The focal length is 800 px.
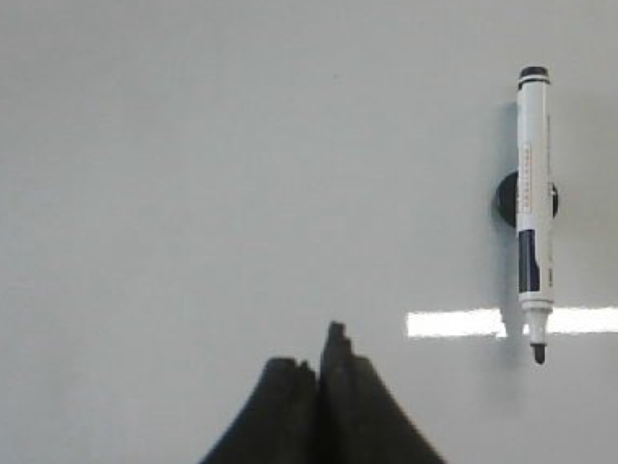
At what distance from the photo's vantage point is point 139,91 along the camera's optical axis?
40.4 cm

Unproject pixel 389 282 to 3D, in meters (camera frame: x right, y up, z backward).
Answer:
(0.038, -0.024, -0.376)

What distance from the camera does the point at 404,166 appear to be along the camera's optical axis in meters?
0.39

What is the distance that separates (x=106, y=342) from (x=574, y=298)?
22.0cm

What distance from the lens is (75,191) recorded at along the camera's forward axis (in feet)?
1.29

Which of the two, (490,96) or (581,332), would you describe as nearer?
(581,332)

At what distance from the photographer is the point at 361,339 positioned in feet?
1.22

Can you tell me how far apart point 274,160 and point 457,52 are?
0.11 meters

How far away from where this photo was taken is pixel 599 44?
0.40 metres

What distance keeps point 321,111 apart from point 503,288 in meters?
0.12

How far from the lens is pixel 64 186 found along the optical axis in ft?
1.30

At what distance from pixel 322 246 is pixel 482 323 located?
0.272 feet

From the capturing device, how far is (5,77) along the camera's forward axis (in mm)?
409

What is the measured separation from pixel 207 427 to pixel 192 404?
0.01 m

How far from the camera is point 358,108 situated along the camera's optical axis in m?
0.40

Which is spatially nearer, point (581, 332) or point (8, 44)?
point (581, 332)

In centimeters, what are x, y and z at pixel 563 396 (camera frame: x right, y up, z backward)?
(11.5, -7.4, -36.1)

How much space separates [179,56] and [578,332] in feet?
0.78

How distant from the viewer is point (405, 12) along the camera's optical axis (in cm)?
40.5

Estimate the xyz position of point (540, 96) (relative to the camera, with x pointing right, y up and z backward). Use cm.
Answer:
(10.7, 6.2, -36.8)

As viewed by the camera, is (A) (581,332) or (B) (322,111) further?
(B) (322,111)
